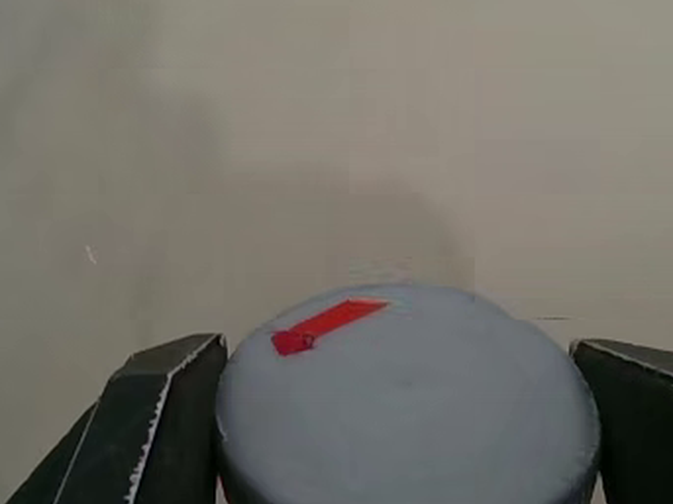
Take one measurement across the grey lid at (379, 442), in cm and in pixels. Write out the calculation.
Actual span: about 4.1 cm
Endpoints: (218, 442), (599, 442)
Apparent span = 599 - 218 = 381 px
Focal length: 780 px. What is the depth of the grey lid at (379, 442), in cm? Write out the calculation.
Depth = focal length * actual span / apparent span = 780 * 4.1 / 381 = 8.4 cm
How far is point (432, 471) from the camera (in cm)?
8.0
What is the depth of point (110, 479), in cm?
6.5
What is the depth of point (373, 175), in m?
0.134
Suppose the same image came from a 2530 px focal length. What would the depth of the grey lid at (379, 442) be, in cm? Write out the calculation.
Depth = focal length * actual span / apparent span = 2530 * 4.1 / 381 = 27.2 cm
